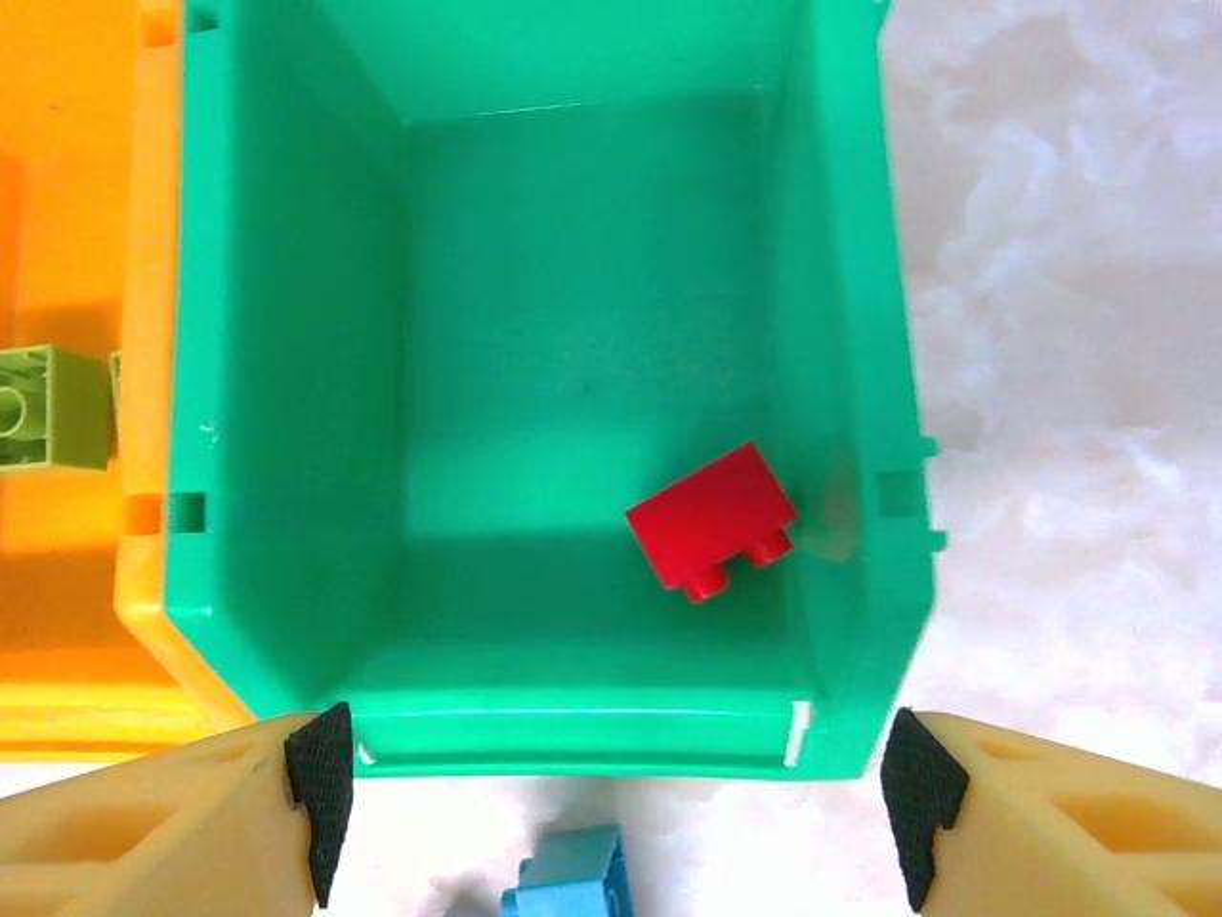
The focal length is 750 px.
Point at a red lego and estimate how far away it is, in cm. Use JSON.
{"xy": [728, 511], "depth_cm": 15.5}
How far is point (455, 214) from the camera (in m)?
0.201
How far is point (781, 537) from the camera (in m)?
0.156
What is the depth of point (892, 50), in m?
0.195
